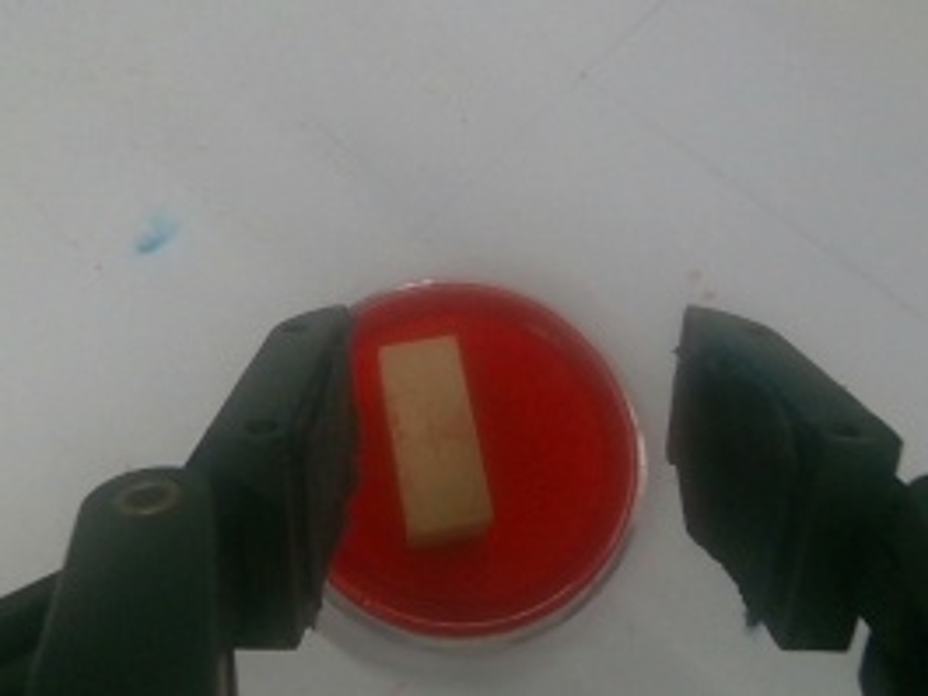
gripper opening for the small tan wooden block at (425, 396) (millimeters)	15
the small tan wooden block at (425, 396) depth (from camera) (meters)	0.14
